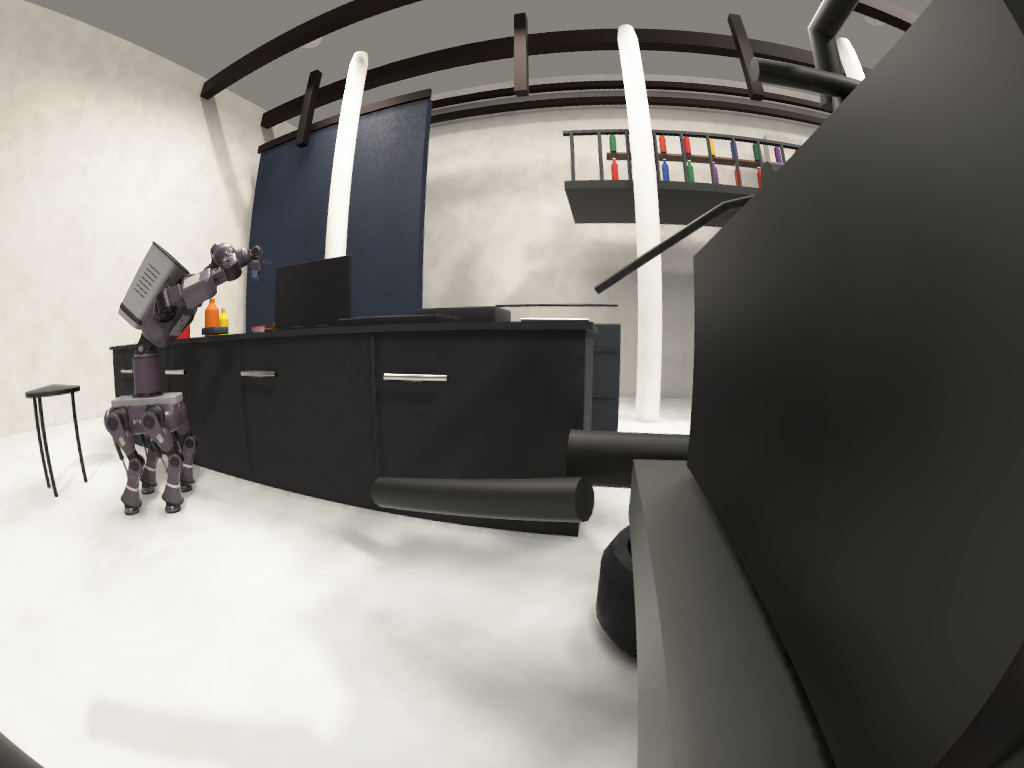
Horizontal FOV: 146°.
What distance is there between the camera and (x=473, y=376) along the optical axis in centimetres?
167.4

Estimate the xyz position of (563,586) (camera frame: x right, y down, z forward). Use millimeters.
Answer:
(179, 702, 1268)

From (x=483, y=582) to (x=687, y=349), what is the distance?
531.6 centimetres

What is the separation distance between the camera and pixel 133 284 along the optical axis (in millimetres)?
1347

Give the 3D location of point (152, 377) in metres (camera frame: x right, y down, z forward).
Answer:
(-1.882, -0.034, 1.515)

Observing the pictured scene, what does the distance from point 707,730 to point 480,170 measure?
709.2 cm

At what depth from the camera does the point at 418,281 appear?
16.192 feet

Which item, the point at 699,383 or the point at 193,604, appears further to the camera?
the point at 193,604

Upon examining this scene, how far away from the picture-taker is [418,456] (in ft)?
5.83

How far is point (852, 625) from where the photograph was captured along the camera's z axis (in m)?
0.15

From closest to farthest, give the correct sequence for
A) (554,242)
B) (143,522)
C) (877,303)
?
(877,303) < (143,522) < (554,242)

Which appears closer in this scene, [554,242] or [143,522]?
[143,522]

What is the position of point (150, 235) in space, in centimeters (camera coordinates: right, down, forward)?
(-535.5, -220.0, 396.1)

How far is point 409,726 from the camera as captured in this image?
651mm

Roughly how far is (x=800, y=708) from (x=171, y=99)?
8.07 m

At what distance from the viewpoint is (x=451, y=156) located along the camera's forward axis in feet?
20.33

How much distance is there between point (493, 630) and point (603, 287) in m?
1.11

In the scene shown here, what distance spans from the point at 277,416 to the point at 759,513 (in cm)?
225.1

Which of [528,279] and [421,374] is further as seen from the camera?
[528,279]

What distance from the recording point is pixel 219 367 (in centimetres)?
206.8

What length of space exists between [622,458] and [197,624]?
135.8 centimetres

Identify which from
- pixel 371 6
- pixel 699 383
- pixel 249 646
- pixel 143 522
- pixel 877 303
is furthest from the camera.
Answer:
pixel 371 6

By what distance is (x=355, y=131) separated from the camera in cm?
418.5
